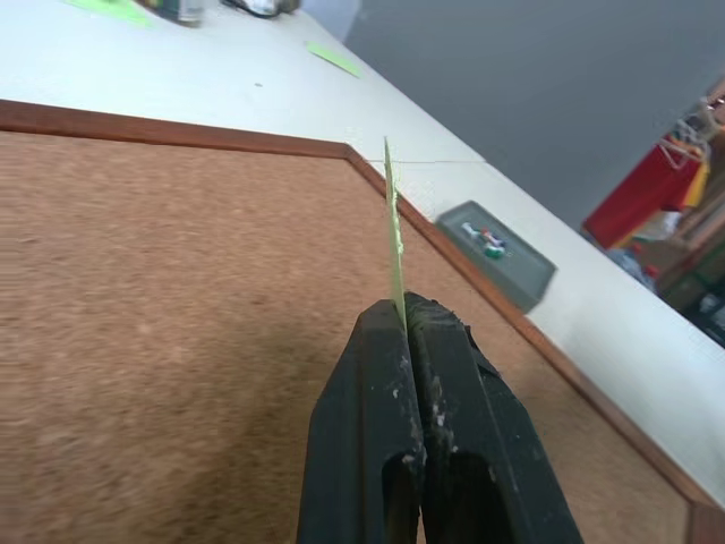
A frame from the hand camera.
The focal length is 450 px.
For this image, determine the depth of pixel (x=283, y=155). Measure in mm. Format: JSON
Answer:
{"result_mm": 272}
At which pixel can you see the tray, and how far away, in mm? Format: JSON
Answer:
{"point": [510, 266], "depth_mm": 351}
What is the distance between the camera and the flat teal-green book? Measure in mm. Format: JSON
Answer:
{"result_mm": null}
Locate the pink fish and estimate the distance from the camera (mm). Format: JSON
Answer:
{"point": null, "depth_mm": null}
From the camera's point of view, is pixel (x=19, y=363) more than 60 millimeters away? Format: JSON
Answer:
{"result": true}
